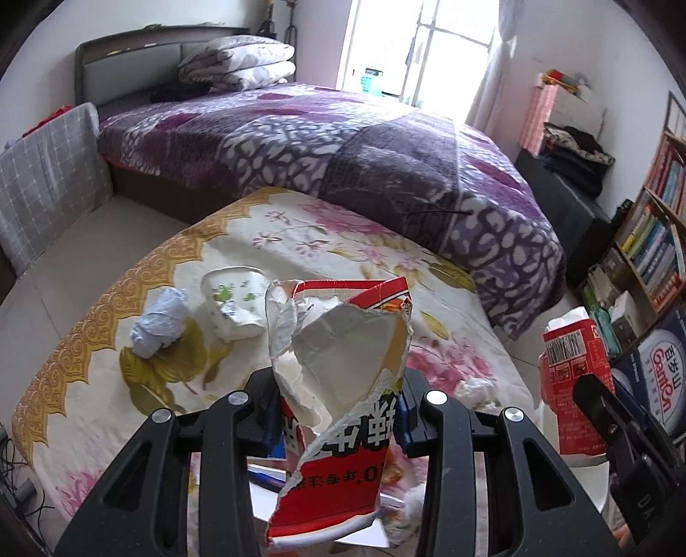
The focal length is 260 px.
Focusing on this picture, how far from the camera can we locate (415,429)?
67 millimetres

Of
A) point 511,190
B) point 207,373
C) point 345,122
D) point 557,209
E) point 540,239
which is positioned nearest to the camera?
point 207,373

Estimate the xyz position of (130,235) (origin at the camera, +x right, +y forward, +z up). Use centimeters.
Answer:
(-75.6, 73.3, 17.6)

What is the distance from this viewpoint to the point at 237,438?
0.060 m

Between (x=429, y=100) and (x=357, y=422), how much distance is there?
8.698ft

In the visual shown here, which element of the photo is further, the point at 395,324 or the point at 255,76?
the point at 255,76

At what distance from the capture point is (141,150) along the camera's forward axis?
0.627 metres

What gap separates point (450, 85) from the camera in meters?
1.708

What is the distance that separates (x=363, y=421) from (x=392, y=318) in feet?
0.106

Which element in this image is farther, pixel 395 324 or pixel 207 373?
pixel 207 373

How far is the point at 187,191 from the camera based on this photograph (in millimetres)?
669

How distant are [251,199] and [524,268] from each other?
552mm

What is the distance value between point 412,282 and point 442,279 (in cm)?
6.2

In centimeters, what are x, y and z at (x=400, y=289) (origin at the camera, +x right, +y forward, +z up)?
(2.2, 9.1, -0.2)

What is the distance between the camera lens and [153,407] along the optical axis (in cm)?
20.4

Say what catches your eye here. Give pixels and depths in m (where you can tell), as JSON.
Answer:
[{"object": "purple bed", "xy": [343, 159], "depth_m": 0.484}, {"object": "crumpled tissue", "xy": [161, 321], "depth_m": 0.231}, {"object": "torn red noodle cup", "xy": [339, 399], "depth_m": 0.072}, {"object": "floral-cloth table", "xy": [300, 240], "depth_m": 0.397}, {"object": "grey checked cushion", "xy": [47, 180]}, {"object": "flowered paper cup", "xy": [234, 302], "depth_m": 0.276}]

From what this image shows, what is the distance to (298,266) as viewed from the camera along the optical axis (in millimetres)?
358

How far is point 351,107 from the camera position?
93.2cm
